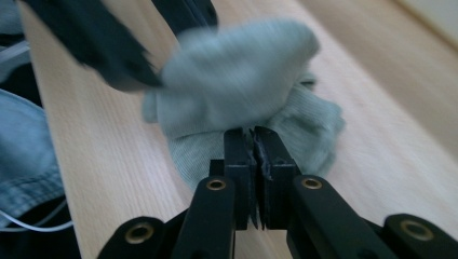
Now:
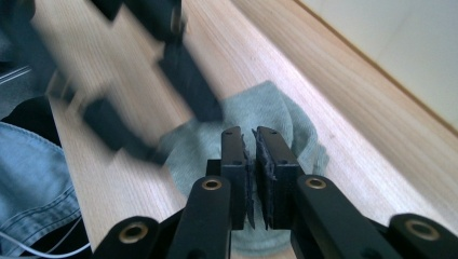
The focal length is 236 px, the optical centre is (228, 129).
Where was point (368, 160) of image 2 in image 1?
[406, 133]
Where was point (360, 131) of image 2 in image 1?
[396, 98]
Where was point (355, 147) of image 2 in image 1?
[390, 117]
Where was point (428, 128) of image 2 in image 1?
out of view
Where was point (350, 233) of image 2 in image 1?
on the gripper
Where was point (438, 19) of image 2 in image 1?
out of view
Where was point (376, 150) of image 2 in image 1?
[416, 122]
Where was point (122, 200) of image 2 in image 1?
[111, 171]
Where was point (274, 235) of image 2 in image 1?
hidden
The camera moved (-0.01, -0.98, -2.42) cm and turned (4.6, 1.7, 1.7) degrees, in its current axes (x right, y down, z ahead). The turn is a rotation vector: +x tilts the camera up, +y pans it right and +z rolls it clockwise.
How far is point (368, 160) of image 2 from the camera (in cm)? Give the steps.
Match in image 1: (406, 133)
Lens distortion: small
Corrected for the turn = (406, 133) rotated by (-4.6, -1.7, -1.7) degrees = (396, 147)
Parallax in x = 396 − 368 = 28 px
Pixels from centre = 396 − 228 = 168 px
Depth = (focal length × move right − pixels from centre × move ahead) / parallax = (236 × (-0.01) − 168 × (-2.42)) / 28 = (-2.36 − (-406.56)) / 28 = 404.2 / 28 = 14.4 cm
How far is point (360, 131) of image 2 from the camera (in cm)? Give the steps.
Match in image 1: (396, 98)
Lens distortion: small
Corrected for the turn = (396, 98) rotated by (-4.6, -1.7, -1.7) degrees = (384, 113)
Parallax in x = 384 − 360 = 24 px
Pixels from centre = 384 − 228 = 156 px
Depth = (focal length × move right − pixels from centre × move ahead) / parallax = (236 × (-0.01) − 156 × (-2.42)) / 24 = (-2.36 − (-377.52)) / 24 = 375.16 / 24 = 15.6 cm
